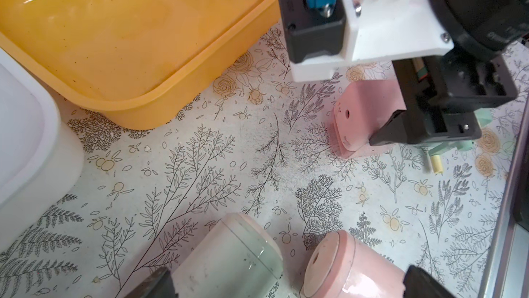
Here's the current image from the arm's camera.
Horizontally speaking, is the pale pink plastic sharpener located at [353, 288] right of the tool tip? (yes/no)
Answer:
Yes.
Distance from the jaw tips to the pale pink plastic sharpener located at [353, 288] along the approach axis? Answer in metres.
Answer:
The pale pink plastic sharpener located at [353, 288] is 0.030 metres ahead.
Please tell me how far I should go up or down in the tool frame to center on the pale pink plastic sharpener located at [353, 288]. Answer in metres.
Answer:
The up/down offset of the pale pink plastic sharpener located at [353, 288] from the tool axis, in the gripper frame, is 0.057 metres down.
